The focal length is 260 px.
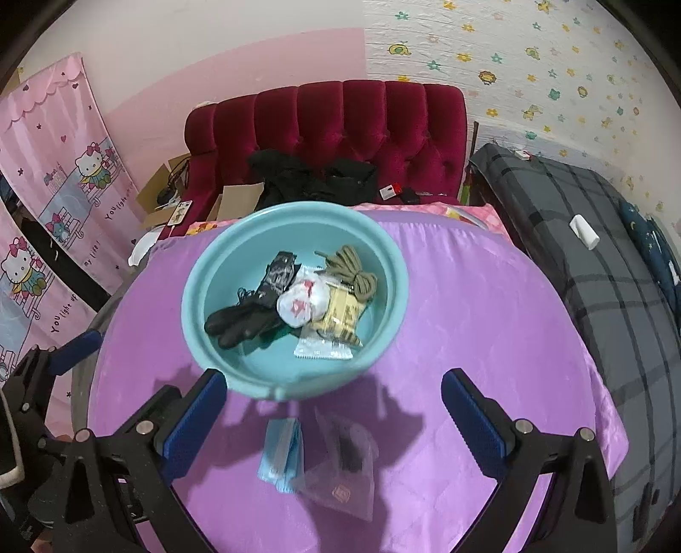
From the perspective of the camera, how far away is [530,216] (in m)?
0.764

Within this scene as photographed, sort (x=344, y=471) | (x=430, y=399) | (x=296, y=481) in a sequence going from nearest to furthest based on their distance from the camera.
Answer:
1. (x=296, y=481)
2. (x=344, y=471)
3. (x=430, y=399)

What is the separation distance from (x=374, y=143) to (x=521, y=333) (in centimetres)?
92.2

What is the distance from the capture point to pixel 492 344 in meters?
0.306

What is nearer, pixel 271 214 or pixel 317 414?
pixel 317 414

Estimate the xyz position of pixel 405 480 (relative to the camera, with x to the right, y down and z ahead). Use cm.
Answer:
(7.8, 20.9, 23.4)

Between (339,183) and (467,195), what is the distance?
32.15 inches

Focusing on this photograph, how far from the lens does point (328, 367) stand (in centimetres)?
31.8

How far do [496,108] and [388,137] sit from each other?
63.3 centimetres

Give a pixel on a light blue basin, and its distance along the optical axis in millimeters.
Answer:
[392, 298], 278 millimeters

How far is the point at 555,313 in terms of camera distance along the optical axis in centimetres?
30.7

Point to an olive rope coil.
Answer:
(353,270)

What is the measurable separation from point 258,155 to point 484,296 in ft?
3.158

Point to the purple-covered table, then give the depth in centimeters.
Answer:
[490, 323], 32.2 centimeters

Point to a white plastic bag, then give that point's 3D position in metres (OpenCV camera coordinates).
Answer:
[302, 302], at (-0.036, 0.008, 0.286)

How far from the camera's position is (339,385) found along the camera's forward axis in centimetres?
22.1

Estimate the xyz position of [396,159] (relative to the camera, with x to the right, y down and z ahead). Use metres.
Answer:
(0.254, -0.571, 0.972)

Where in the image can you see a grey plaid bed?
[596,238]

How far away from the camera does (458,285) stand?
36.3 centimetres

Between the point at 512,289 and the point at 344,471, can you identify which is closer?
the point at 344,471

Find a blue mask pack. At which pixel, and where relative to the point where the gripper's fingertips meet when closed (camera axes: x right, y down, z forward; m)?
[282,453], offset (-0.058, 0.132, 0.110)

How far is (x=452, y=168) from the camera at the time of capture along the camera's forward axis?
97.8cm

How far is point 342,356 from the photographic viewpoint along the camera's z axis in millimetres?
319
